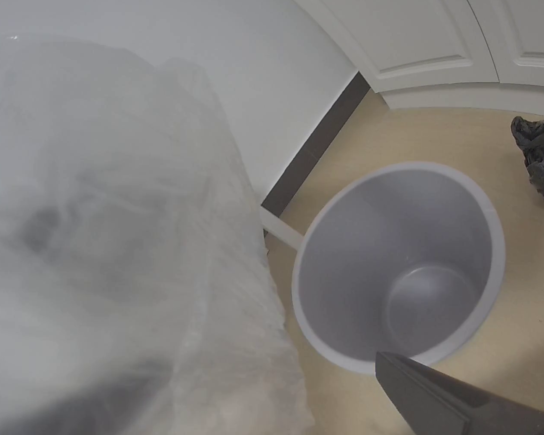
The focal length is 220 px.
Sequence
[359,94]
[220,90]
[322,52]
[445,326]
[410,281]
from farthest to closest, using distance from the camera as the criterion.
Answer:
[359,94], [322,52], [220,90], [410,281], [445,326]

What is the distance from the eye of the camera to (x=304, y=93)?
79.7cm

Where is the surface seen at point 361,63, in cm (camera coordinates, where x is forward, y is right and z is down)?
(58.2, 26.6, -47.1)

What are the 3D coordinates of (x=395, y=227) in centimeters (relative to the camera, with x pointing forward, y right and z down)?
(31.3, 18.8, 1.1)

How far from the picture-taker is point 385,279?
0.369 metres

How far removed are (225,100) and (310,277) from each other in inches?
26.18

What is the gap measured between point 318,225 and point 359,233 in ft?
0.237

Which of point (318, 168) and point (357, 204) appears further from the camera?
point (318, 168)

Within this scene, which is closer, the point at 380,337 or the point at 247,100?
the point at 380,337

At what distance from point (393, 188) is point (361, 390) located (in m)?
0.361

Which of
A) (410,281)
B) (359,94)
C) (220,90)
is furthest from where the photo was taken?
(359,94)

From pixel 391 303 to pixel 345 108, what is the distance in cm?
80.3

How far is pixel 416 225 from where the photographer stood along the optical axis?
29.5cm

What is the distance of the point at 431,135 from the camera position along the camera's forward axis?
20.09 inches

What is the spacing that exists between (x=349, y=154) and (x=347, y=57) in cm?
45.9

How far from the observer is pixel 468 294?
0.270 m

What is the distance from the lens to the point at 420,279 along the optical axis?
35.3 cm

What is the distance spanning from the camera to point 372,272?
0.353 metres

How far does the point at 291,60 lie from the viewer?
74.1cm

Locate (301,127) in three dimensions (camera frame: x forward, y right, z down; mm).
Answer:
(833, 112, -345)

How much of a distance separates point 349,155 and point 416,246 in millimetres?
497

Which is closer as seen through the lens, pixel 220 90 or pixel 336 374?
pixel 336 374

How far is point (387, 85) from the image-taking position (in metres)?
0.593
